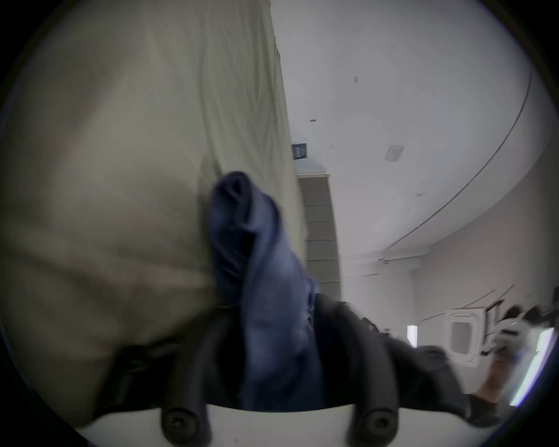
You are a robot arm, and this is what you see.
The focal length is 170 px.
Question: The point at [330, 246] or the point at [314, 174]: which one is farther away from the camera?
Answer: point at [314, 174]

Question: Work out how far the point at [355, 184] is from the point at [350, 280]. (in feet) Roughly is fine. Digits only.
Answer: 10

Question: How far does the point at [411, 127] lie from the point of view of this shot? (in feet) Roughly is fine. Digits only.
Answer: 3

